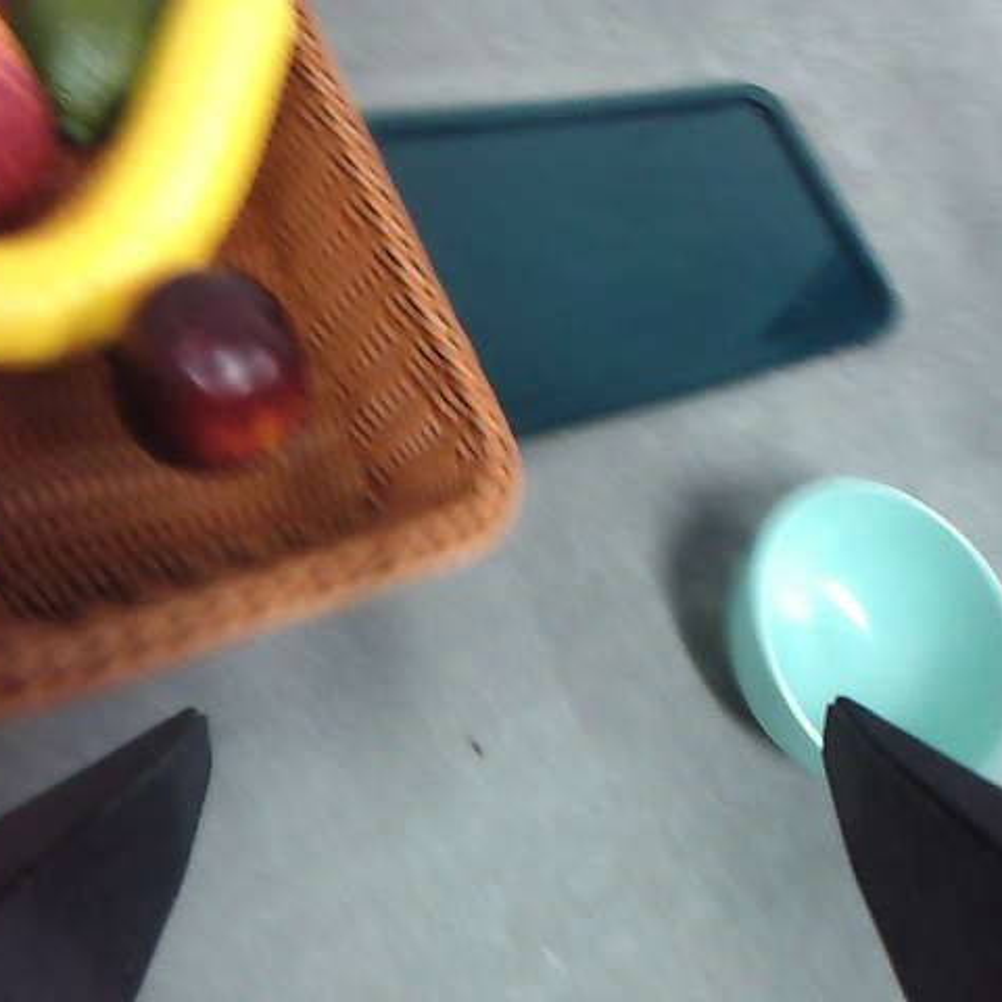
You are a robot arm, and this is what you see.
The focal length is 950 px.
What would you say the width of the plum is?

60 mm

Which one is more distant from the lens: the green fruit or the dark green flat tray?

the dark green flat tray

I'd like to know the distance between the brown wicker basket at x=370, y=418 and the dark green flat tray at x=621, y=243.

174 mm

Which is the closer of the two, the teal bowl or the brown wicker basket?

the brown wicker basket

